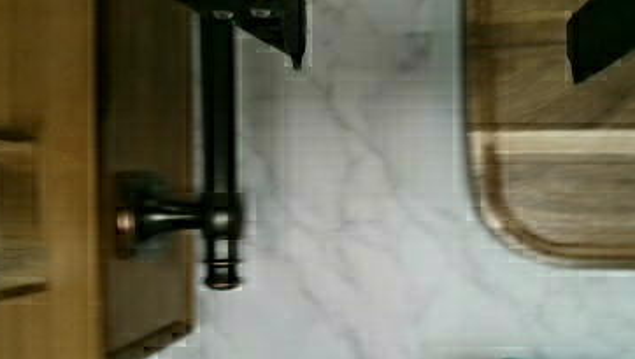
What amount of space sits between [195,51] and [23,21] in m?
0.13

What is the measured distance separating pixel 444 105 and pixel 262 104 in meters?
0.13

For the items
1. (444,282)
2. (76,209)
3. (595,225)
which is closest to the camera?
(76,209)

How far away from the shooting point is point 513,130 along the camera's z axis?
0.35 m

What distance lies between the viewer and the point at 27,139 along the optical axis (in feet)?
0.92

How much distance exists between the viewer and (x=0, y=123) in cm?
28.7

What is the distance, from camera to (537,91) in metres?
0.35

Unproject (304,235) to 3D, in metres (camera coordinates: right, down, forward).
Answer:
(-0.009, 0.040, 0.385)

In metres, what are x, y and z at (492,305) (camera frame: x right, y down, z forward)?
(0.117, 0.085, 0.363)

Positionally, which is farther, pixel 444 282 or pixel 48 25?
pixel 444 282

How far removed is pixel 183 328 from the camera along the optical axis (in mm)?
370

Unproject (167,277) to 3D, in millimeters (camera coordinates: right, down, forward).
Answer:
(-97, 64, 355)

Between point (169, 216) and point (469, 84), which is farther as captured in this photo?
point (469, 84)

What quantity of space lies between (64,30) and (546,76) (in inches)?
11.29

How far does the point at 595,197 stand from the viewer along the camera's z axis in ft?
1.12

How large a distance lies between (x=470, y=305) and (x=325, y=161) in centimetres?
14.0

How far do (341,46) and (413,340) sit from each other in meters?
0.21

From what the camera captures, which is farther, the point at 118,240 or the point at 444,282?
the point at 444,282

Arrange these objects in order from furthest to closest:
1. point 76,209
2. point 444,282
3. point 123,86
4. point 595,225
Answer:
1. point 444,282
2. point 595,225
3. point 123,86
4. point 76,209

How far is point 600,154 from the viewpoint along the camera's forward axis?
0.34 m

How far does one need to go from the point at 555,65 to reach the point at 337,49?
14.6 centimetres

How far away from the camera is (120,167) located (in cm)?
30.2

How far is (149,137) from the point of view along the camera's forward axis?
338mm
